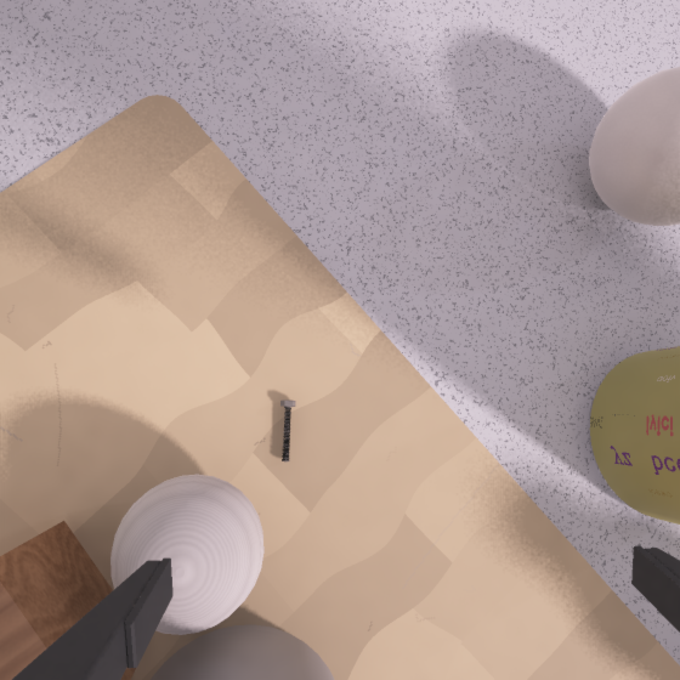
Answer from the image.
Is the bolt at (x=287, y=428) or the ball at (x=197, y=547) the nearer one?
(a) the bolt (b) the ball
Answer: (b) the ball
From the camera, how far is the spot at (x=254, y=205)?
(a) 4.1 inches (b) 7.4 inches
Answer: (b) 7.4 inches
I'm checking: the spot at (x=173, y=292) further than 4 inches from the camera?
(a) No (b) Yes
Answer: (b) Yes
Compute the depth of the spot at (x=13, y=244) in camera coordinates.
(a) 6.7 inches (b) 9.9 inches
Answer: (a) 6.7 inches
What's the extra depth of the spot at (x=480, y=241) beyond the spot at (x=275, y=453)?
(a) 2.3 inches (b) 1.0 inches
Answer: (b) 1.0 inches
Looking at this photo, what's the depth of the spot at (x=216, y=3)?
(a) 7.8 inches (b) 2.9 inches (c) 4.7 inches
Answer: (a) 7.8 inches
Is the spot at (x=26, y=129) more distant from the camera than 4 inches?
(a) Yes (b) No
Answer: (a) Yes
